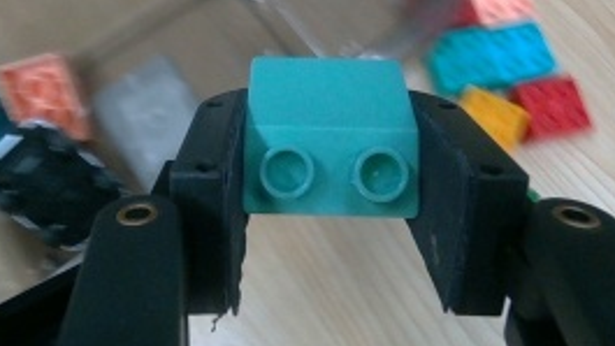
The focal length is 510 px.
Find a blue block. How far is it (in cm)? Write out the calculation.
Pixel: (483, 59)
Edge pixels: (428, 65), (548, 51)
Apparent span = sqrt((548 - 428)^2 + (65 - 51)^2) = 121 px
Actual span ≈ 6.6 cm
Depth = focal length * actual span / apparent span = 510 * 6.6 / 121 = 27.8 cm
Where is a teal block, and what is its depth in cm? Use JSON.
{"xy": [333, 133], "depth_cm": 9.5}
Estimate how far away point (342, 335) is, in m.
0.247
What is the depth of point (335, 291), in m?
0.254
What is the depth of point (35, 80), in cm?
26.0
